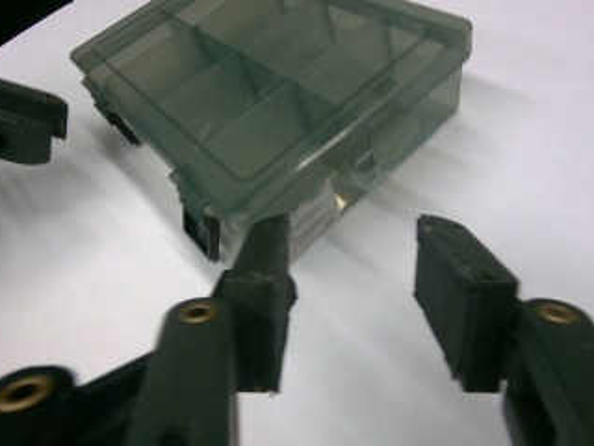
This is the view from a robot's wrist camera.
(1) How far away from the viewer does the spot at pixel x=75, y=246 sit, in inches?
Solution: 8.8 inches.
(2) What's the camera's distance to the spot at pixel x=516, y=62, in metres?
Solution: 0.211 metres.
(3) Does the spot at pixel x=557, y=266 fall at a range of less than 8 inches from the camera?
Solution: Yes.
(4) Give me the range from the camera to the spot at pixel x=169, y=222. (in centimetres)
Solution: 21.5 centimetres.
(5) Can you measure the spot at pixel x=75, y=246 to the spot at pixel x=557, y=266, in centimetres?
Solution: 23.2 centimetres.
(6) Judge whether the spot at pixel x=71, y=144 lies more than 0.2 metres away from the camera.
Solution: Yes.
